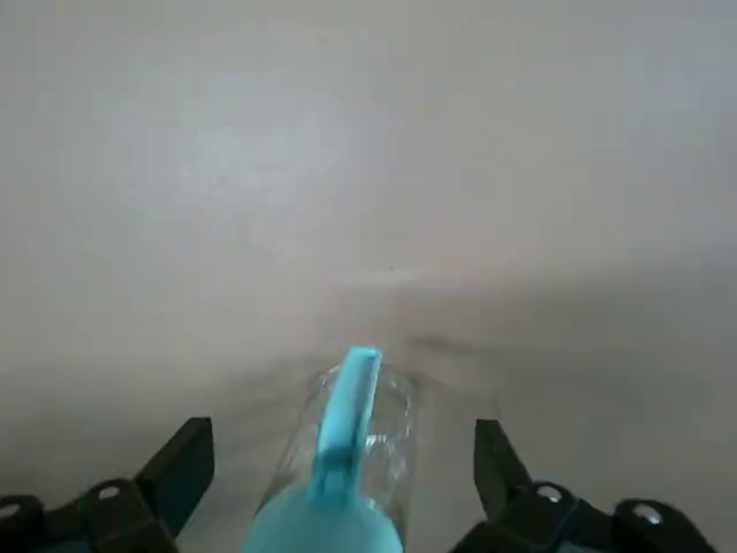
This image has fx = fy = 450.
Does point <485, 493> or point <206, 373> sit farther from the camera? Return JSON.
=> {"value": "point <206, 373>"}
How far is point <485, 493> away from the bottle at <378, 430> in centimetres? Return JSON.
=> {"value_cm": 22.4}
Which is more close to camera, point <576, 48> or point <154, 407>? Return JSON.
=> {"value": "point <576, 48>"}
